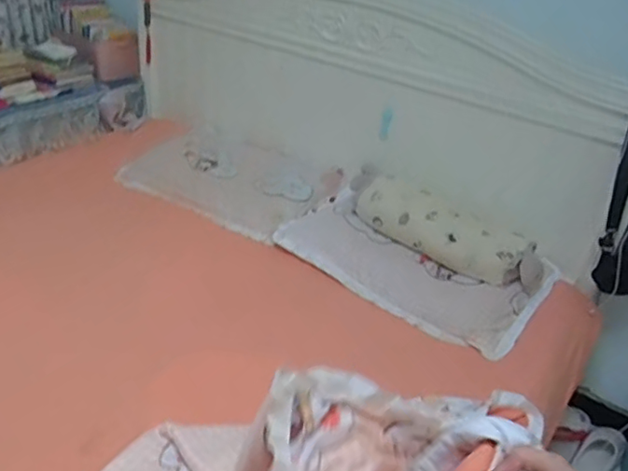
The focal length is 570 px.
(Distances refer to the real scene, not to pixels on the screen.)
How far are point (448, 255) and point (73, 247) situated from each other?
1129 mm

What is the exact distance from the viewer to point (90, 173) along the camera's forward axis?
6.869 feet

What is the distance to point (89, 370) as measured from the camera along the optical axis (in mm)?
1590

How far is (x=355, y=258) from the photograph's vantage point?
5.513 ft

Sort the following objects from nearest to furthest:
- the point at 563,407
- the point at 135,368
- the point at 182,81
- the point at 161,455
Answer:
the point at 161,455
the point at 135,368
the point at 563,407
the point at 182,81

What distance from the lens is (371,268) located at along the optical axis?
1.659 meters

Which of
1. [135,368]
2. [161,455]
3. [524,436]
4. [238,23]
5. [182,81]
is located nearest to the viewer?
[524,436]

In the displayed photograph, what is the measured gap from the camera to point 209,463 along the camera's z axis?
977mm

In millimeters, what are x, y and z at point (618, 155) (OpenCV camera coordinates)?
(844, -222, 1573)

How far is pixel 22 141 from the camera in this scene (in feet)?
6.806

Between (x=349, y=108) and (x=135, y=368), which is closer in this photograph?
(x=135, y=368)

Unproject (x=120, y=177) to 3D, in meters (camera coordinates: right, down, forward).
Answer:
(-0.690, -0.206, 2.041)

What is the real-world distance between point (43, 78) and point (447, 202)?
158.1cm

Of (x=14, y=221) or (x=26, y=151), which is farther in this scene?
(x=26, y=151)

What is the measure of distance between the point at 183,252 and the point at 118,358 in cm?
36.3

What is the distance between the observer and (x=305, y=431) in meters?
0.793

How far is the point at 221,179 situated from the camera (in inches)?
79.52

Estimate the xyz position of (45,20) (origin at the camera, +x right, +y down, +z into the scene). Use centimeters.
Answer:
(-112.3, -89.6, 240.8)

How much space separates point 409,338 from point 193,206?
845mm

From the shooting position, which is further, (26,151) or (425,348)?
(26,151)

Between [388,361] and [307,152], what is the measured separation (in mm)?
934

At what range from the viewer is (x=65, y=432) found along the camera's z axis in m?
1.510

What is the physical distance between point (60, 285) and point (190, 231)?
416mm
